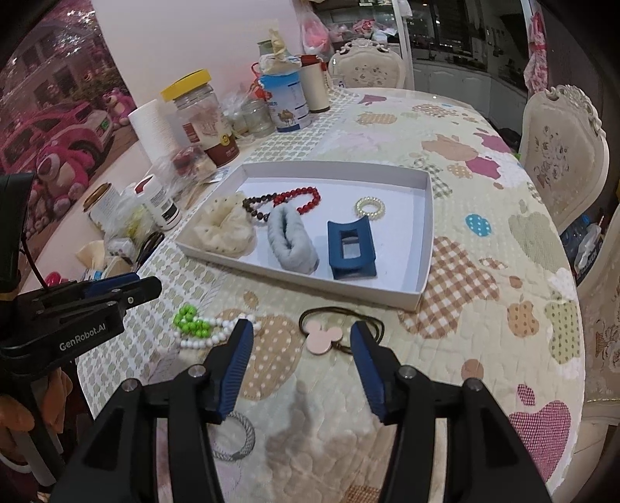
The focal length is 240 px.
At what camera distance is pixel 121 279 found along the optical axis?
0.168m

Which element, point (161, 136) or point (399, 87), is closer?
point (161, 136)

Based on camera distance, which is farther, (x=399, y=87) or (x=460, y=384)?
(x=399, y=87)

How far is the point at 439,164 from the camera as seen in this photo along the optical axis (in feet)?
1.117

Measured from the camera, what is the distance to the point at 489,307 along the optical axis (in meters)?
0.186

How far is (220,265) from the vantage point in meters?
0.313

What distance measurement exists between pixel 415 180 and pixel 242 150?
0.442 m

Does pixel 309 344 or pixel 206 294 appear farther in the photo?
pixel 206 294

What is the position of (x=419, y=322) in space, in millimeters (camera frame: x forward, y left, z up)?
(202, -116, -55)

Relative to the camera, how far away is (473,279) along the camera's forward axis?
20.9 cm

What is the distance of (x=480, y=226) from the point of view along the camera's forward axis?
0.246 meters

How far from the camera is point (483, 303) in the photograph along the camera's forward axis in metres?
0.190

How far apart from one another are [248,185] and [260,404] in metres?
0.367

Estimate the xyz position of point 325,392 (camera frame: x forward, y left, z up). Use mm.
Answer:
(187, -23, -113)

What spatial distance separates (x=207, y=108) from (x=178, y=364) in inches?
20.09

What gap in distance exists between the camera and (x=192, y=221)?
349 millimetres

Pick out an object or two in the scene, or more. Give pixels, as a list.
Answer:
- pink mouse-ear hair tie (322, 336)

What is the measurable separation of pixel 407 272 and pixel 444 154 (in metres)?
0.297
